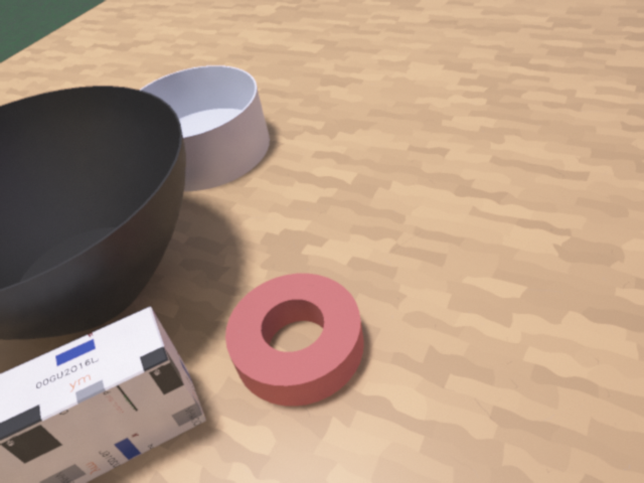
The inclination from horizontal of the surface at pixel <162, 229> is 67 deg.
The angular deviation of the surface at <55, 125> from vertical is 18 deg.
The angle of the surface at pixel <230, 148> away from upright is 0 deg.
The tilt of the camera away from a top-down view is 46 deg.
